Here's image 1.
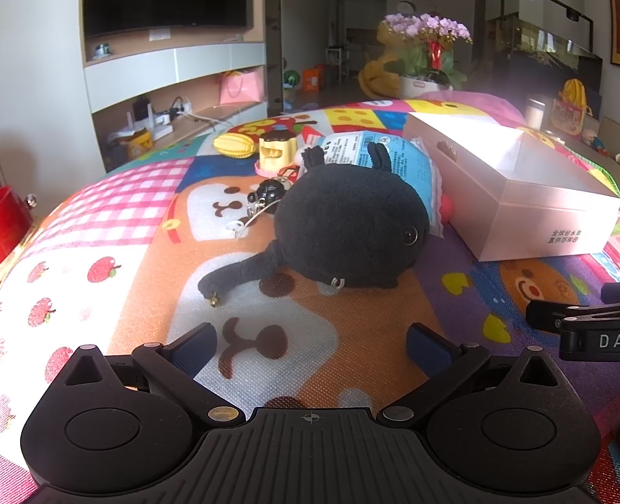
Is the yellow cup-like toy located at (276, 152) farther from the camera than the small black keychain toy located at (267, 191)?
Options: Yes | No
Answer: Yes
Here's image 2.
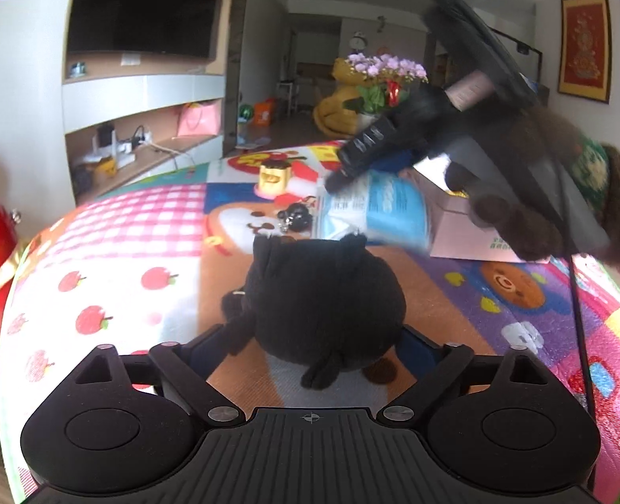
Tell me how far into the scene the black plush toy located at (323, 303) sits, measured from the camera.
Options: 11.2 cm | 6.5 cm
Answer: 11.2 cm
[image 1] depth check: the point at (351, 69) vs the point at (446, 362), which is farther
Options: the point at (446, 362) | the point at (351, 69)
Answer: the point at (351, 69)
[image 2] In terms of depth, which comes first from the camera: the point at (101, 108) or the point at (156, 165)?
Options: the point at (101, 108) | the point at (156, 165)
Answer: the point at (101, 108)
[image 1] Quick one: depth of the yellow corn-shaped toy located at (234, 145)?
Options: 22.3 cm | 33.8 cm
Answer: 33.8 cm
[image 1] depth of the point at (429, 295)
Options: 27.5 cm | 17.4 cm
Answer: 17.4 cm
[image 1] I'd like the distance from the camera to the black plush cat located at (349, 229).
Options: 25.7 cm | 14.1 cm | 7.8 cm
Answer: 14.1 cm
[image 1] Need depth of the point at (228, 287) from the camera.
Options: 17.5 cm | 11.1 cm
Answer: 17.5 cm
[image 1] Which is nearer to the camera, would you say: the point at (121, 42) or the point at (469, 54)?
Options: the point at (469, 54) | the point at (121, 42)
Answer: the point at (121, 42)
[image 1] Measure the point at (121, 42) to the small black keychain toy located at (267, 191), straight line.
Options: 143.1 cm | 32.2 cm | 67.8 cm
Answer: 143.1 cm
